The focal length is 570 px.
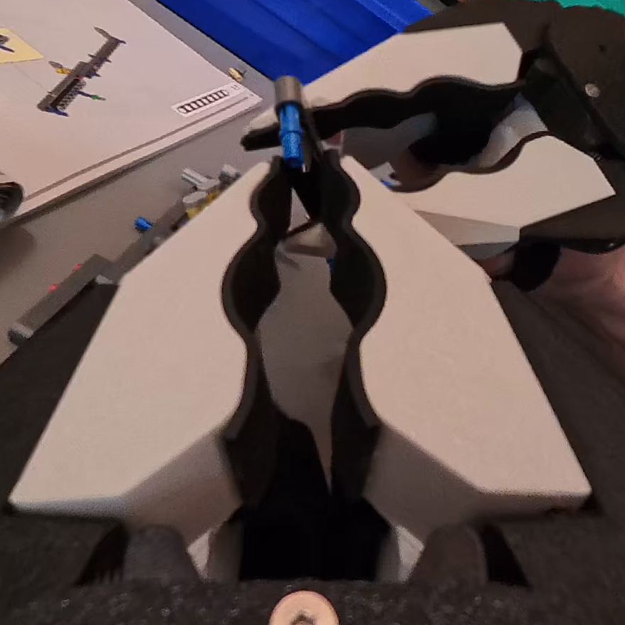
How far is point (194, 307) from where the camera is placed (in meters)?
0.091

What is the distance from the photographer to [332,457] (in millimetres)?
251

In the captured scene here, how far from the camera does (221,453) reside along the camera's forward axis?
2.83 inches

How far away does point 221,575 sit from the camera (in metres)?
0.199

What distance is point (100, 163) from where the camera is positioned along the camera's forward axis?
290 millimetres

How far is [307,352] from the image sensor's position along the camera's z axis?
11.46 inches

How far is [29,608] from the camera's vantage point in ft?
0.194

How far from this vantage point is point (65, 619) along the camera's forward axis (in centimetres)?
5.5

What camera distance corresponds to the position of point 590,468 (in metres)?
0.071
